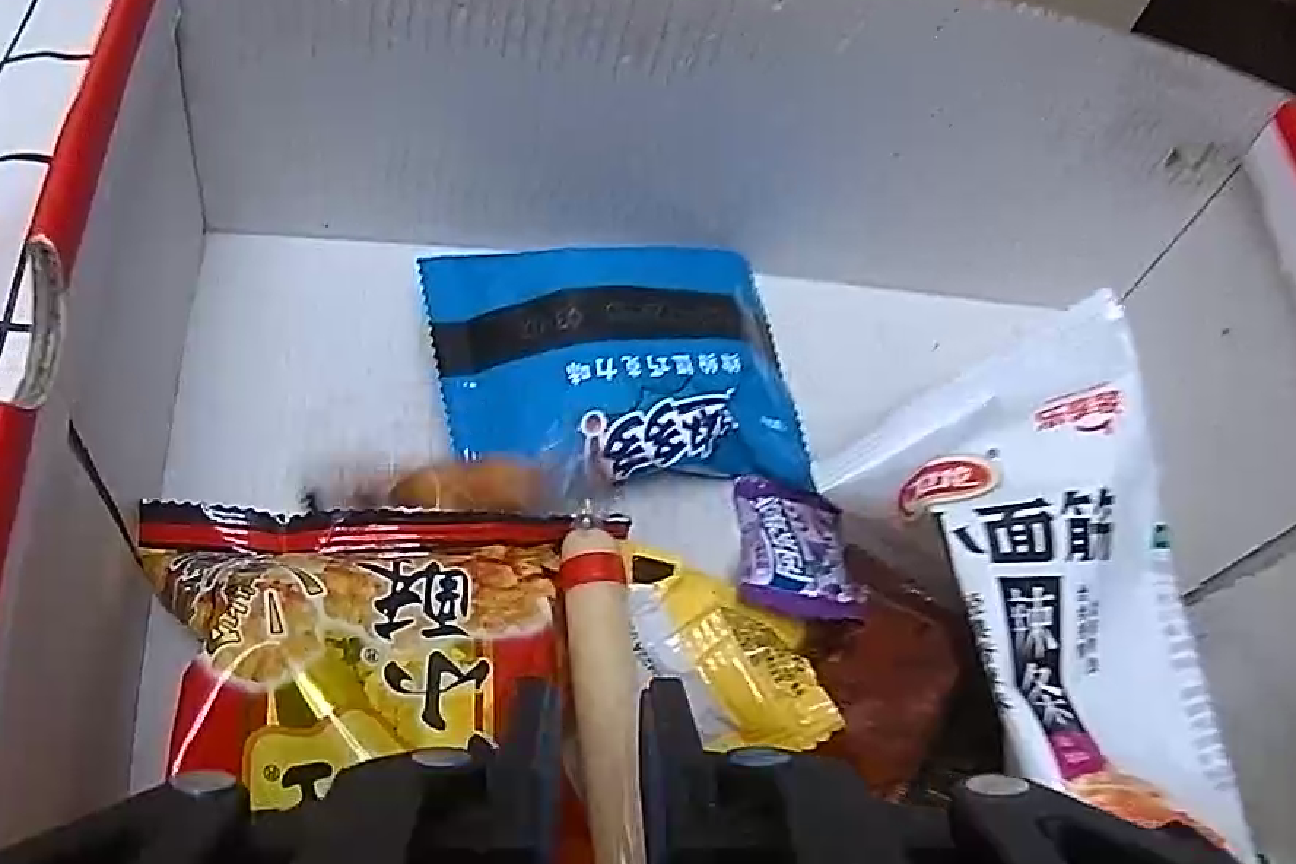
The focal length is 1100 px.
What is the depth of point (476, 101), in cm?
24.2
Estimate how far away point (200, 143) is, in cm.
24.5
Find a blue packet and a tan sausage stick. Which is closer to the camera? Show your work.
Blue packet: at (629, 356), depth ≈ 25.0 cm
Tan sausage stick: at (606, 685), depth ≈ 19.7 cm
Compare the depths: 19.7 < 25.0
Answer: tan sausage stick
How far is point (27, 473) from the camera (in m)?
0.142
